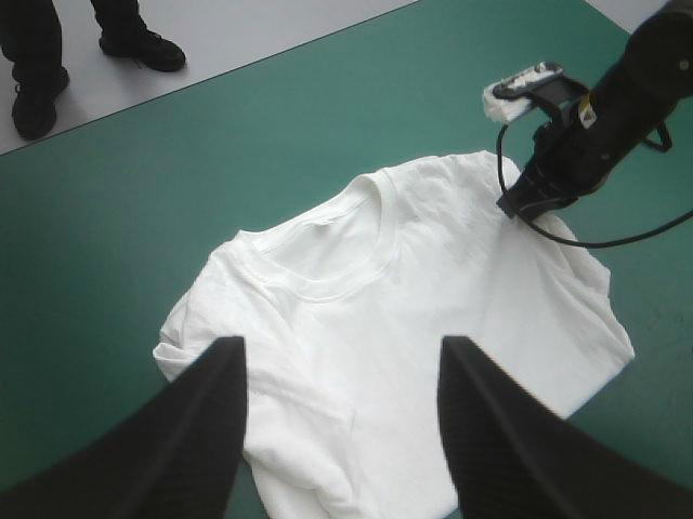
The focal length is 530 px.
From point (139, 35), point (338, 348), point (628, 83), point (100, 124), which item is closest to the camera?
point (628, 83)

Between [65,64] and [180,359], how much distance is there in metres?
1.66

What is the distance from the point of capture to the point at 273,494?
40.9cm

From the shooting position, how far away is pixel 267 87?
2.162ft

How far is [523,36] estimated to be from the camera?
0.73 meters

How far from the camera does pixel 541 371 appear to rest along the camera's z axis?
48.3 cm

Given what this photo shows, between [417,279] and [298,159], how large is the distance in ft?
0.64

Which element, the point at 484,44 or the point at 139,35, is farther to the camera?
the point at 139,35

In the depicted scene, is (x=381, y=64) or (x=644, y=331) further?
(x=381, y=64)

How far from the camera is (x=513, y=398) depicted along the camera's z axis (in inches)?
3.50

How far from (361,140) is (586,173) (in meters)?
0.26

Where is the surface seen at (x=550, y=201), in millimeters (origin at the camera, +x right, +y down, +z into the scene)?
(194, -29, 503)

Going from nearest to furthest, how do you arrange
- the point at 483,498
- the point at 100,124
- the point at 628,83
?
the point at 483,498 → the point at 628,83 → the point at 100,124

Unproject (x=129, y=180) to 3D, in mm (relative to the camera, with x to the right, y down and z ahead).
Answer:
(-227, -57, 574)

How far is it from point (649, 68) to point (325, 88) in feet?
1.26

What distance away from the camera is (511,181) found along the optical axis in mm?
582

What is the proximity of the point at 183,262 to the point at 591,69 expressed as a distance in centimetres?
56.9

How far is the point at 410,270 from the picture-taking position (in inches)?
20.64

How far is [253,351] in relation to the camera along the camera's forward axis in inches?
17.38

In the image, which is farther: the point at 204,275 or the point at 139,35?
the point at 139,35

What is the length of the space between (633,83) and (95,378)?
1.572 feet

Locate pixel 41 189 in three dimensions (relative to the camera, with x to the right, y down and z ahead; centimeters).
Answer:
(-31.3, -4.5, 56.3)

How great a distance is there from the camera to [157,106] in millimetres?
633
